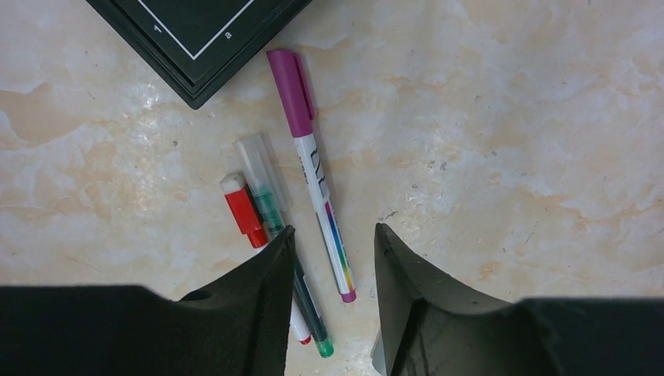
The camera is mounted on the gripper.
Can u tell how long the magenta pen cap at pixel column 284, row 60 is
The actual length of the magenta pen cap at pixel column 284, row 60 is close to 0.040 metres.
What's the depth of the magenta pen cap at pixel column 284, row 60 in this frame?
Looking through the camera, the magenta pen cap at pixel column 284, row 60 is about 0.156 metres away.
